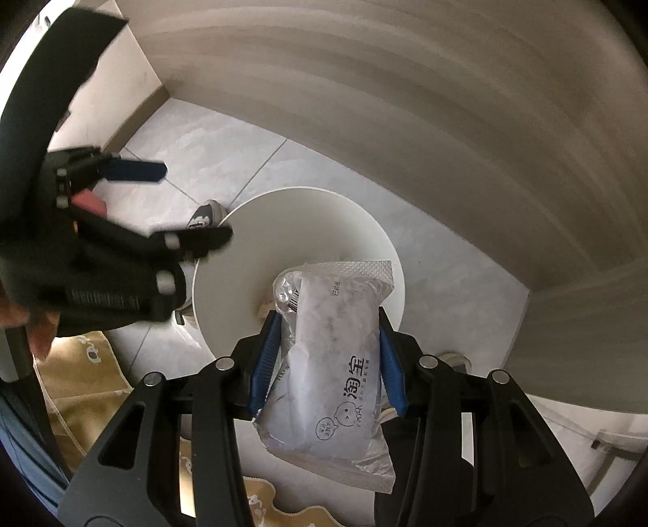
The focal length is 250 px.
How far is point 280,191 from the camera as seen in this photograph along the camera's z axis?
0.949 ft

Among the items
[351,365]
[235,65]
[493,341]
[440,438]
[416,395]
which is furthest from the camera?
[493,341]

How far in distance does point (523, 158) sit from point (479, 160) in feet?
0.27

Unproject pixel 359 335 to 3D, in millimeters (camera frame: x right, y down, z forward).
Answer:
(13, 30, 92)

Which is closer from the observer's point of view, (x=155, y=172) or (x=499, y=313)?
(x=155, y=172)

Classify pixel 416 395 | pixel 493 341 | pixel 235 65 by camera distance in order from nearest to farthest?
1. pixel 416 395
2. pixel 235 65
3. pixel 493 341

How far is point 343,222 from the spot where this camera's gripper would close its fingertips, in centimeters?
21.2

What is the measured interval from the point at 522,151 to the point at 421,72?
0.18 m

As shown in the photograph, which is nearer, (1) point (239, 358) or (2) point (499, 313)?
(1) point (239, 358)

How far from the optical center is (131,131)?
2.276 ft

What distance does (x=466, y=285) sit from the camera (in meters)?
0.52

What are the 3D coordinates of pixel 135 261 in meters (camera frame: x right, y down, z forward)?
(-0.073, 0.002, 0.076)

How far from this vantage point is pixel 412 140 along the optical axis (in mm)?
388

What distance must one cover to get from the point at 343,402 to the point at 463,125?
0.38 metres

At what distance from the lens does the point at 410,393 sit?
65 millimetres

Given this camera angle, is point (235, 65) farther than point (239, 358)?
Yes

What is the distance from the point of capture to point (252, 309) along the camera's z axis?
43.2 cm

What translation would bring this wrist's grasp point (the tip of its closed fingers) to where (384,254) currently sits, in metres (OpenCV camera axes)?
(0.067, -0.039, 0.157)

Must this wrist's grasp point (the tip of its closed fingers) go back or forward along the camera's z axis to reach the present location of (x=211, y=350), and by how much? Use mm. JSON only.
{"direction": "forward", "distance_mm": 113}

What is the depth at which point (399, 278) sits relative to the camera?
262 mm

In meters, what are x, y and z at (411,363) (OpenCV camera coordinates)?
(0.030, 0.037, 0.077)

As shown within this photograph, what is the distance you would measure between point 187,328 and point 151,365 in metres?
0.17

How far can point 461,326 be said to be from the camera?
49.5 centimetres

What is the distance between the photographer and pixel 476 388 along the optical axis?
0.06 m

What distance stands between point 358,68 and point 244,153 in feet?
1.41

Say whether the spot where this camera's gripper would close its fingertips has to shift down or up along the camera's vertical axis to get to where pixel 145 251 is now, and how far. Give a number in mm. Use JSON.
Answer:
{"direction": "up", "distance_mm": 39}

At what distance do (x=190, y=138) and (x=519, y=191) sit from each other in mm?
887
